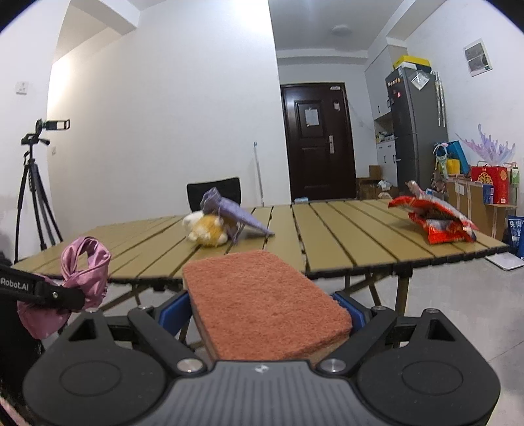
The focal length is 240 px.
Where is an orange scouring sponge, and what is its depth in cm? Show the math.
Position in the image: (262, 301)
Edge pixels: (194, 308), (336, 301)
Span in the image = √((336 − 194)² + (308 − 301)²) = 142 px
True span ≈ 6.6 cm
Depth = focal length × true span ÷ span in the image = 240 × 6.6 ÷ 142 = 11.2 cm
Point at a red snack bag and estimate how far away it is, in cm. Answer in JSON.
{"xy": [432, 223], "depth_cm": 31.4}
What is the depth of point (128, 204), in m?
2.054
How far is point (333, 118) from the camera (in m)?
3.761
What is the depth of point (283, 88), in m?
3.702
